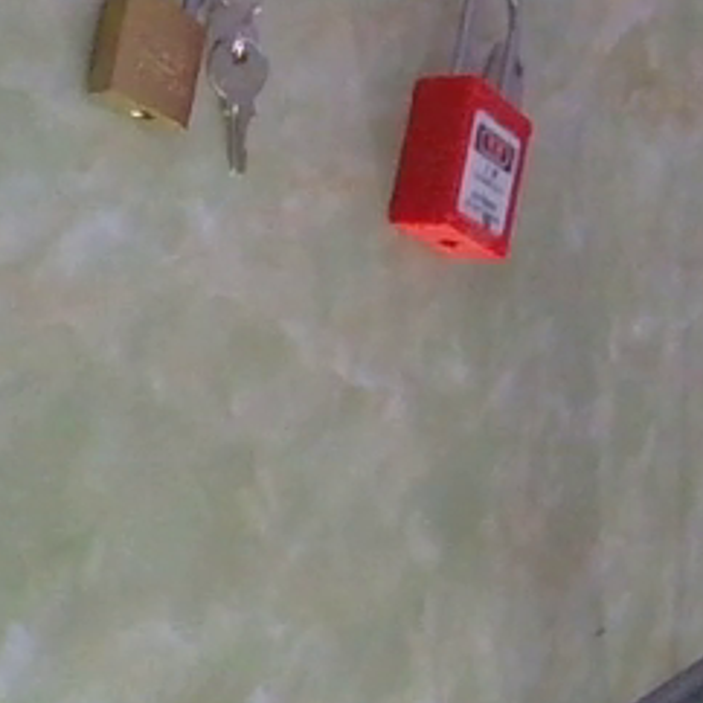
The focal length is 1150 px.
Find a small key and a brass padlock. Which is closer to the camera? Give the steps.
Small key: at (239, 68), depth ≈ 27.8 cm
Brass padlock: at (149, 39), depth ≈ 24.5 cm
Comparison: 24.5 < 27.8
Closer to the camera: brass padlock
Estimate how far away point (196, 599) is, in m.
0.292
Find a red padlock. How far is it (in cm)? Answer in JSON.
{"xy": [466, 132], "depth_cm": 32.6}
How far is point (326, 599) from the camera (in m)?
0.336
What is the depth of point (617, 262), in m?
0.460
